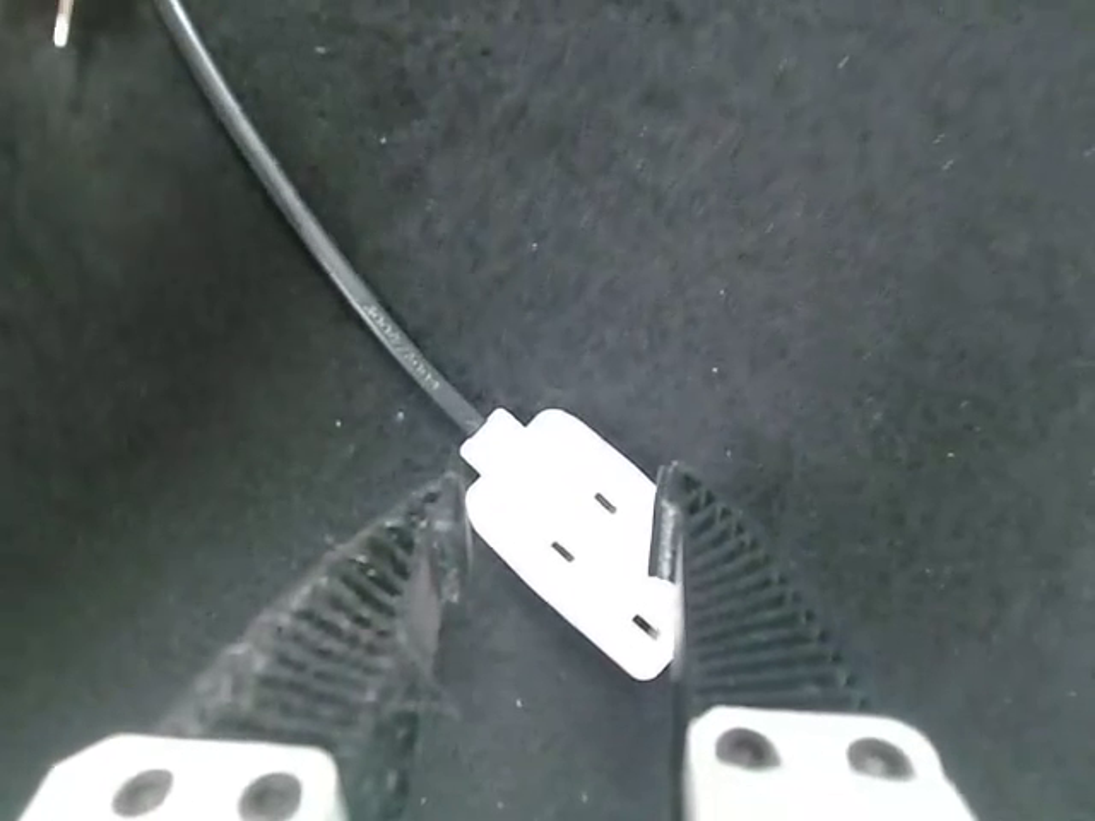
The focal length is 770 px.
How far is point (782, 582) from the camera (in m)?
0.102
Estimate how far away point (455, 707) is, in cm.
15.9
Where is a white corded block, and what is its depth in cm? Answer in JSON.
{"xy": [560, 503], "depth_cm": 15.4}
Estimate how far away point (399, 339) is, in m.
0.151
